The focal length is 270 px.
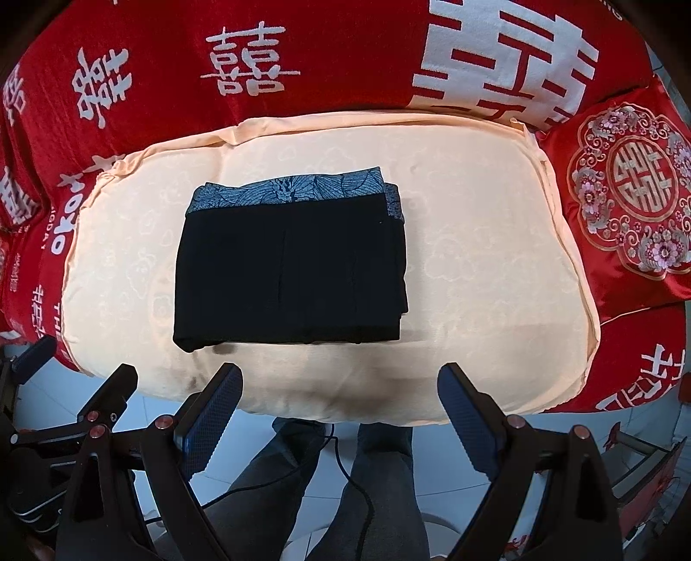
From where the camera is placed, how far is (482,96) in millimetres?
305

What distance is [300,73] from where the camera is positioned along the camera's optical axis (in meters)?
0.305

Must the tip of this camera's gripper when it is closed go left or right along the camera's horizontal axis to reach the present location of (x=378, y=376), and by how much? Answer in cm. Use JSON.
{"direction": "right", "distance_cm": 4.5}

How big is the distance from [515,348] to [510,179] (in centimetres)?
27.2

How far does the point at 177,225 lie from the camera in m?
0.385

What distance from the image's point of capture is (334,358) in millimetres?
318

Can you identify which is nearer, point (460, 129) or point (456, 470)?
point (460, 129)

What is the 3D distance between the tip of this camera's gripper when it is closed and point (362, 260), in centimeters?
14.8

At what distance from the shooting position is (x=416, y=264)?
330 mm

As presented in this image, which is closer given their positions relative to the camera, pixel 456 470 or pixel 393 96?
pixel 393 96

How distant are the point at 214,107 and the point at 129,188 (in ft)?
0.829

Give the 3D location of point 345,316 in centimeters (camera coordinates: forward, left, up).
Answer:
(25.1, -0.5, -2.1)

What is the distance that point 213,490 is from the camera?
2.518 feet

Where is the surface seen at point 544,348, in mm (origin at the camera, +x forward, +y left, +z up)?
(289, -288, -76)

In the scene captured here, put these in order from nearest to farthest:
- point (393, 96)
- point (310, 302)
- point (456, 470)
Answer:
point (310, 302) → point (393, 96) → point (456, 470)

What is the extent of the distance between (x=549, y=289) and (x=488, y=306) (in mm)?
117

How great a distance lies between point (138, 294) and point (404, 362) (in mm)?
433

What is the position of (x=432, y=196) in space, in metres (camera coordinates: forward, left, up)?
(0.349, -0.132, 0.140)

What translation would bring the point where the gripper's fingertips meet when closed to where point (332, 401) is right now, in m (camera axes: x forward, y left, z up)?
(0.184, 0.011, -0.097)

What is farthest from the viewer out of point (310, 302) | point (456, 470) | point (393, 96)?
point (456, 470)

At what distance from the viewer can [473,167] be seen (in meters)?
0.357

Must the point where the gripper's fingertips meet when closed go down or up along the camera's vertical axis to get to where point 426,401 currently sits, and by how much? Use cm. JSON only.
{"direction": "down", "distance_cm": 10.0}

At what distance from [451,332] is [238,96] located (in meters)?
0.504

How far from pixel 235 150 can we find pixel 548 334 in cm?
60.1

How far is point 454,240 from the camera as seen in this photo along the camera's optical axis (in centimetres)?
33.3

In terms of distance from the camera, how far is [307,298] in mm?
258
